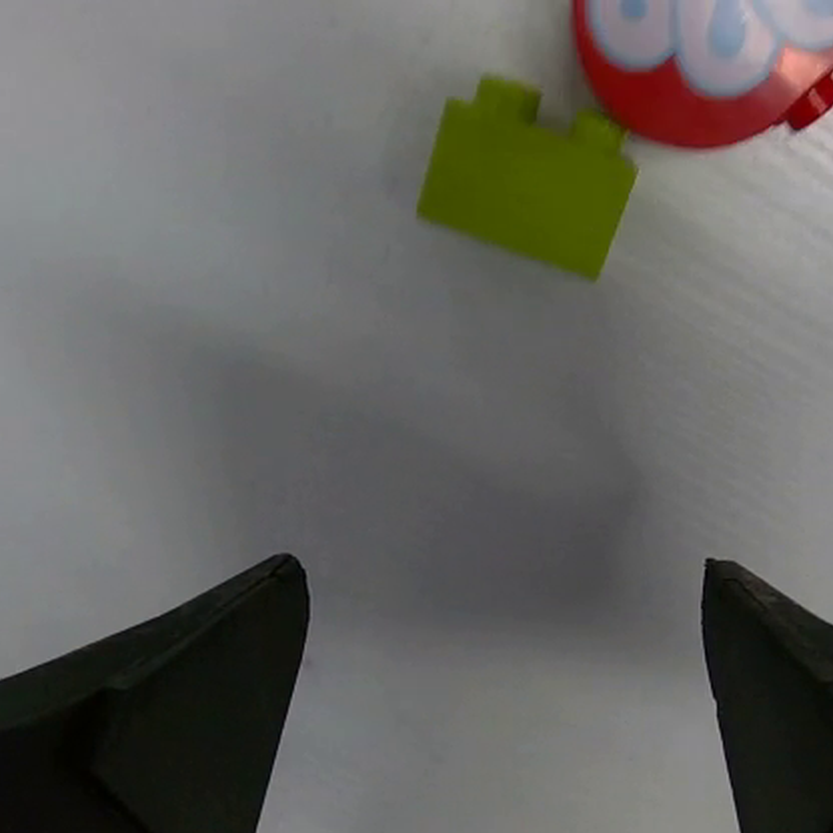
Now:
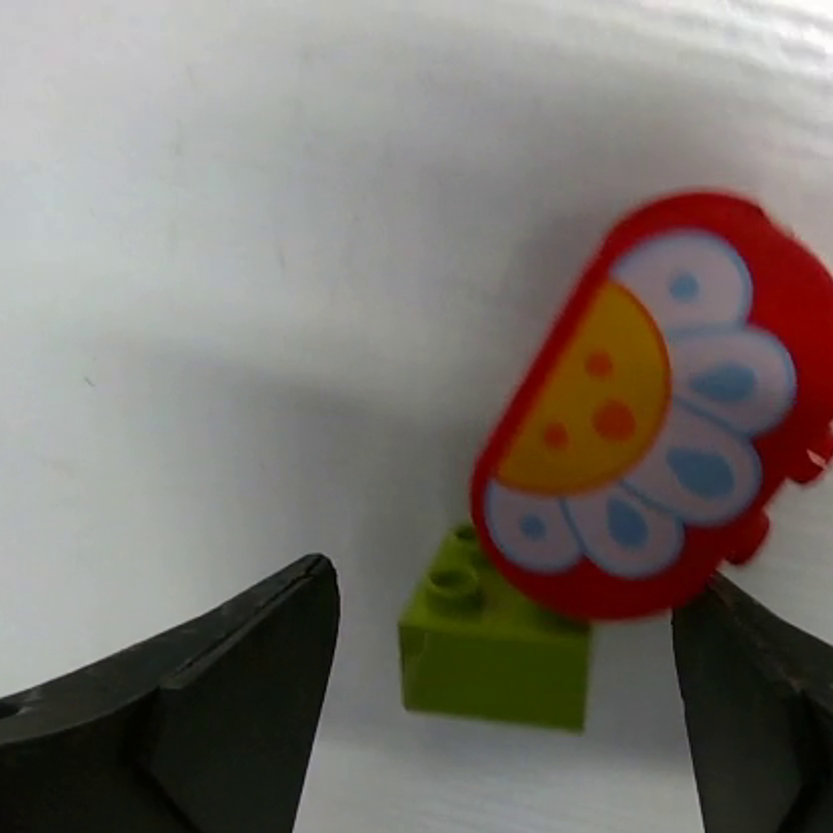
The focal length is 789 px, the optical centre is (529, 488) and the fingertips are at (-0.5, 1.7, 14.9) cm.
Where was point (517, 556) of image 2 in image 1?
[604, 39]
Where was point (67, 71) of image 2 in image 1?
out of view
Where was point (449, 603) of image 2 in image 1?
[502, 101]
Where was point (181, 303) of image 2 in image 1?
out of view
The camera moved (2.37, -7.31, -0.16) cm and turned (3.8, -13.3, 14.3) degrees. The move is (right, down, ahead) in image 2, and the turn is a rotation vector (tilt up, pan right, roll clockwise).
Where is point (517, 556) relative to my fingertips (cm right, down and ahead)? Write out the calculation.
In image 1: (604, 39)
Lens distortion: small
Without the rotation = (604, 39) rotated by (-3.8, 13.3, -14.3) degrees = (679, 65)
Parallax in y = 65 - 556 = -491 px
Pixels from centre = 65 - 488 = -423 px
Depth = (focal length * move down - pixels from centre * move ahead) / parallax = (789 * (-7.31) - (-423) * (-0.16)) / (-491) = (-5767.59 - 67.68) / (-491) = -5835.27 / (-491) = 11.9 cm
Right of the camera = (x - centre x) * depth / focal length = (517 - 529) * 11.9 / 789 = -0.2 cm
Down from the camera = (y - centre y) * depth / focal length = (556 - 488) * 11.9 / 789 = 1.0 cm
Offset = (right, down, depth) - fingertips = (-0.2, 1.0, 11.9) - (-0.5, 1.7, 14.9) = (0.3, -0.7, -3.0) cm
Would closing now pinch that exact spot? no
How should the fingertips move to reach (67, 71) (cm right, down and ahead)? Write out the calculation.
In image 1: out of view, so can't triangulate
Depth by eye ~ 13.1 cm
Right of the camera ~ -7.8 cm
Down from the camera ~ -7.0 cm
Offset = (right, down, depth) - fingertips = (-7.8, -7.0, 13.1) - (-0.5, 1.7, 14.9) = (-7.3, -8.7, -1.8) cm
Would closing now pinch that exact spot? no
